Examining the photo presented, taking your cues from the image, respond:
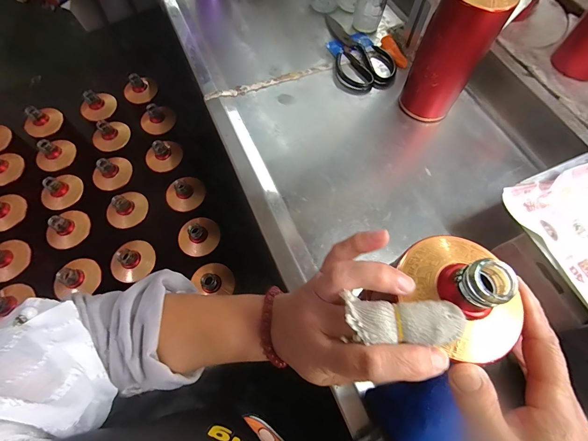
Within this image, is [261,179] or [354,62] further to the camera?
[354,62]

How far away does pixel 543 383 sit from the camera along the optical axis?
179 millimetres

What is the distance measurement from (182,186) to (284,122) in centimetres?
24.9

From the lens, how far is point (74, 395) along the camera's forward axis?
20.9cm

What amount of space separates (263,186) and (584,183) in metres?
0.406

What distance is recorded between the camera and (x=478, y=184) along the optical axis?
447 millimetres

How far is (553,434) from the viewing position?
0.168m

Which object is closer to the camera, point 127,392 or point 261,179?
point 127,392

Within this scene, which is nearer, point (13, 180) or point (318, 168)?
point (318, 168)

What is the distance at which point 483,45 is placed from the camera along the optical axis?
0.396 m

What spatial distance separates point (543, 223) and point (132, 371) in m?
0.448

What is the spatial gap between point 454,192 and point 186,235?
46.0 centimetres

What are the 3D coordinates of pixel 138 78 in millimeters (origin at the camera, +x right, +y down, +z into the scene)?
(-364, -332, 720)

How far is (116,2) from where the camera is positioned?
4.297 feet

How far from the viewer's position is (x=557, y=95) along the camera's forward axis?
0.491 meters

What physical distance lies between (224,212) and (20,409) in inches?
23.40

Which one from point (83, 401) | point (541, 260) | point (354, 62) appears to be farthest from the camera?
point (354, 62)

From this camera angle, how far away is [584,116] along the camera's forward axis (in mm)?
475

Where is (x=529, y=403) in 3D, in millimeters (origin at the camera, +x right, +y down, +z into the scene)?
(140, 108, 182)

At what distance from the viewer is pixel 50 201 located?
0.612 m

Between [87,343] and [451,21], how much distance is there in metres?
0.522

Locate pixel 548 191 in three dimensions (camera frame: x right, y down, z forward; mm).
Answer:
(305, -35, 369)

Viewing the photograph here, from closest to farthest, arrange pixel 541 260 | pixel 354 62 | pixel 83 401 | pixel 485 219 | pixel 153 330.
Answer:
pixel 83 401 < pixel 153 330 < pixel 541 260 < pixel 485 219 < pixel 354 62
